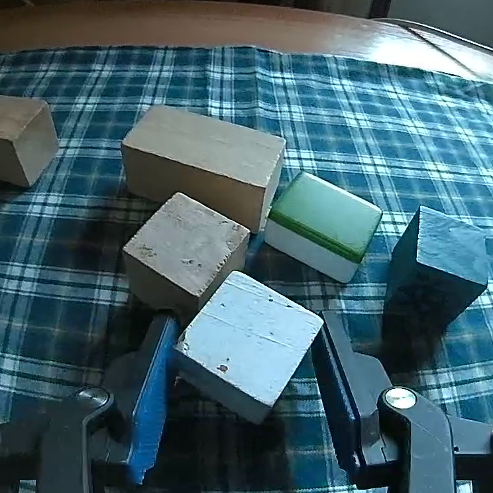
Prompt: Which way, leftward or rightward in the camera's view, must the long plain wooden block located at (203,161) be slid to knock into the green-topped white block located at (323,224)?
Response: Rightward.

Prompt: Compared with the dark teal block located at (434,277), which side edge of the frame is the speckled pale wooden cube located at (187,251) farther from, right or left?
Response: Right.

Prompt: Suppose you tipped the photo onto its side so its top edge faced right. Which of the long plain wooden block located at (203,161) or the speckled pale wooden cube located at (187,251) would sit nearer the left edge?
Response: The speckled pale wooden cube.

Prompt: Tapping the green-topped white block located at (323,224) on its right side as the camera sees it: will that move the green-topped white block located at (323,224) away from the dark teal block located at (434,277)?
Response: Yes.

